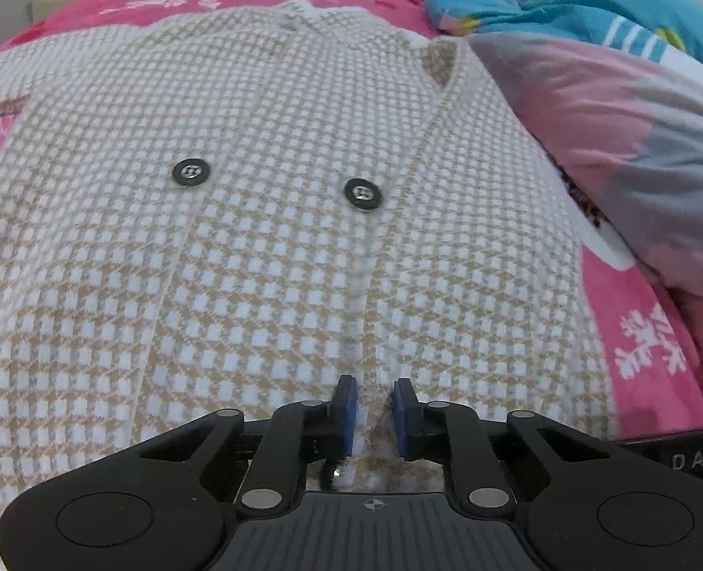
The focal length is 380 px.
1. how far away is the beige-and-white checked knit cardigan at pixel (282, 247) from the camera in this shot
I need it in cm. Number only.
20.8
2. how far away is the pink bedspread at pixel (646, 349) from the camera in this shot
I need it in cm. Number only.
26.7
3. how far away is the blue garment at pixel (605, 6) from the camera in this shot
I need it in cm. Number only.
31.6
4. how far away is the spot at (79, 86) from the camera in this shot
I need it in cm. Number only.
23.7
